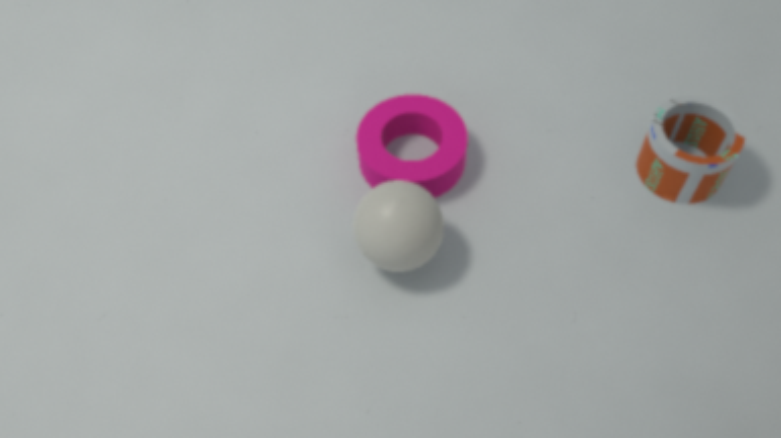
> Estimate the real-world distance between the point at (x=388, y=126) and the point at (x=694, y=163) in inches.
6
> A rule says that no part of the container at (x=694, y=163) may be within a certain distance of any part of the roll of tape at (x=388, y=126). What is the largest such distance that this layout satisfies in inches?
3
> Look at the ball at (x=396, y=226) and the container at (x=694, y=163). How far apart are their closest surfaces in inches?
4
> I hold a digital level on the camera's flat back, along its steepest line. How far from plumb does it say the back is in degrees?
58
